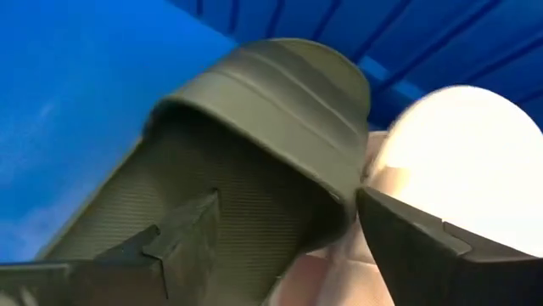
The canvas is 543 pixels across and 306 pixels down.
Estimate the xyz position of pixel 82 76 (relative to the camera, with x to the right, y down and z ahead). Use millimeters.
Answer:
(-137, -55, 201)

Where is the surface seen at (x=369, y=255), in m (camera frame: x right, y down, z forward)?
(0.041, 0.043, 0.114)

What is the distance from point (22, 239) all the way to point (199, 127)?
0.145 m

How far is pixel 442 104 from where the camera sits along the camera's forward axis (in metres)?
0.140

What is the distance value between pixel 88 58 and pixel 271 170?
0.580 ft

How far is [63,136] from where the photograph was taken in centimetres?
18.7

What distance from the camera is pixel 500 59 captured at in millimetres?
152

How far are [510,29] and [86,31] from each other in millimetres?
272

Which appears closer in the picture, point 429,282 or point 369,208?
point 429,282

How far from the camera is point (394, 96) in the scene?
0.213m

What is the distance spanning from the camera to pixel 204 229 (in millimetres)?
81

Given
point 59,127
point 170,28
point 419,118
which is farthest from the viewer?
point 170,28

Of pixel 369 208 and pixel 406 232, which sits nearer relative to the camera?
pixel 406 232

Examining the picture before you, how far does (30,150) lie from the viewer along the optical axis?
7.11 inches

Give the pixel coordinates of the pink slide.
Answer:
(458, 153)

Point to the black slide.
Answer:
(255, 111)

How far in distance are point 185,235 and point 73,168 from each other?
0.528ft

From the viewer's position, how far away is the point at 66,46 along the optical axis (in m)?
0.203

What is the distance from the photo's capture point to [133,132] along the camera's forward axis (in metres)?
0.199
